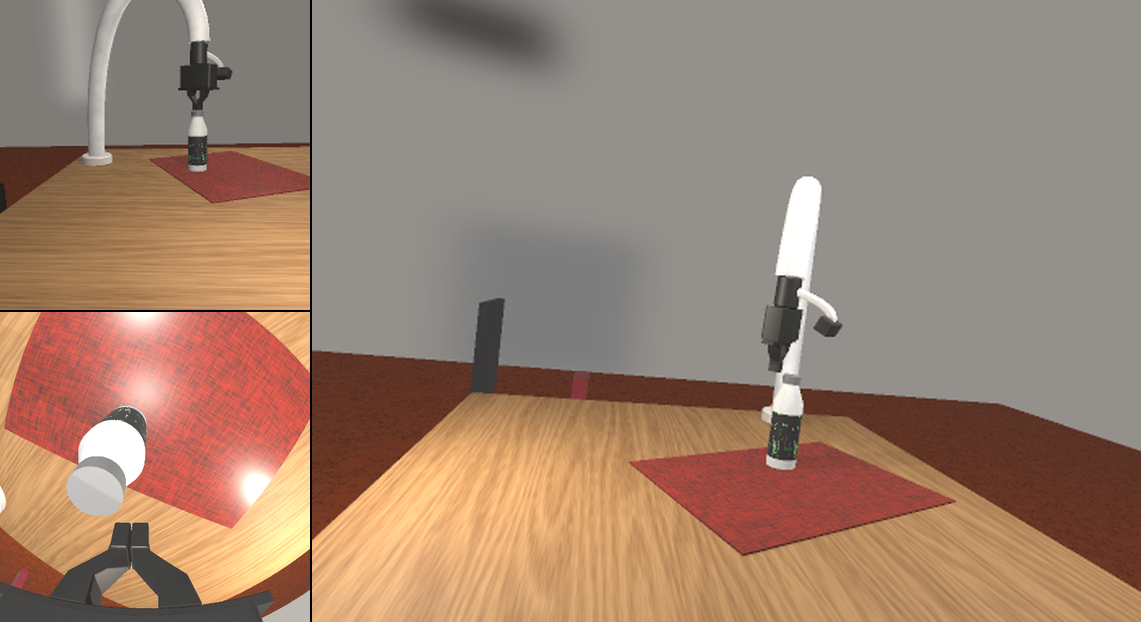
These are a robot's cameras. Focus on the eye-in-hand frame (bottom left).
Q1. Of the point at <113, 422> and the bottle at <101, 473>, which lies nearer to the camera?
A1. the bottle at <101, 473>

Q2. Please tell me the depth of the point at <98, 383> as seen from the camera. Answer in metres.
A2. 0.203 m

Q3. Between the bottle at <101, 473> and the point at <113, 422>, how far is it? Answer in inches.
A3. 2.1 in

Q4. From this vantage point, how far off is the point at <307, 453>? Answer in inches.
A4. 9.9 in

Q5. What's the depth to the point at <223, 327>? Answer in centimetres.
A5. 17.4 cm

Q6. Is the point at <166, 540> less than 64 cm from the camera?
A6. yep

